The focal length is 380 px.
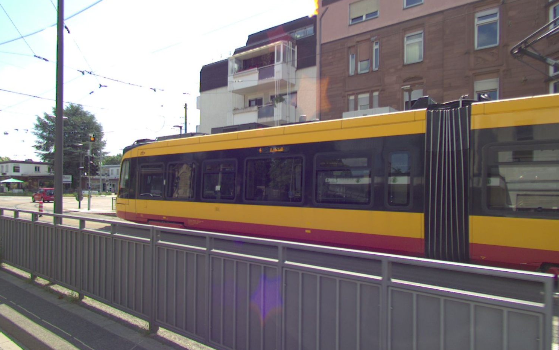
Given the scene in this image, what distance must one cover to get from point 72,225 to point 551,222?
614 inches

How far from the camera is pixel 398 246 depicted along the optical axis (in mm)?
8162

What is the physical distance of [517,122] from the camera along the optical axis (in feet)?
23.2

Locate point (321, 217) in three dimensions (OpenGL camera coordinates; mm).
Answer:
(998, -1003, -9233)

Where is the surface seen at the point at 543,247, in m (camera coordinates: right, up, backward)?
(4.44, -1.19, -6.77)

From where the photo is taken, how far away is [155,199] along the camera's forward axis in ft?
43.1

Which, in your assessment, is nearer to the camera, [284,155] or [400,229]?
[400,229]

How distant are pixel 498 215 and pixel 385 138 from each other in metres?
2.54

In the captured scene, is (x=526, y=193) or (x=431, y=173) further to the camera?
(x=526, y=193)

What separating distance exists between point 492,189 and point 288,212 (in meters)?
4.48

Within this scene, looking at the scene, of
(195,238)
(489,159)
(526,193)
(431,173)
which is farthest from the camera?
(195,238)

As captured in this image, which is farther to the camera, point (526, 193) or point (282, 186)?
point (282, 186)

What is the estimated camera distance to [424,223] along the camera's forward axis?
7868mm

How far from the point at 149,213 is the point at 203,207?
9.53 ft

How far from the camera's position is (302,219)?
374 inches

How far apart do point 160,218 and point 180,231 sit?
111 cm

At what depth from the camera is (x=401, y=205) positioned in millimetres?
8279

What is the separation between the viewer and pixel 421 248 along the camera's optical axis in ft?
25.8

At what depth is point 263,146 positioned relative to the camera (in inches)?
414

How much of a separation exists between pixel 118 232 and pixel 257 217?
5538 mm

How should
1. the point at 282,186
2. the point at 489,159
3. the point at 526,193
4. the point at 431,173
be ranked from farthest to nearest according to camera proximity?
the point at 282,186, the point at 526,193, the point at 431,173, the point at 489,159

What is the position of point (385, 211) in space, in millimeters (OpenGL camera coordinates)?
(2258, -759, -8319)

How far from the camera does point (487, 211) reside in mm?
7232
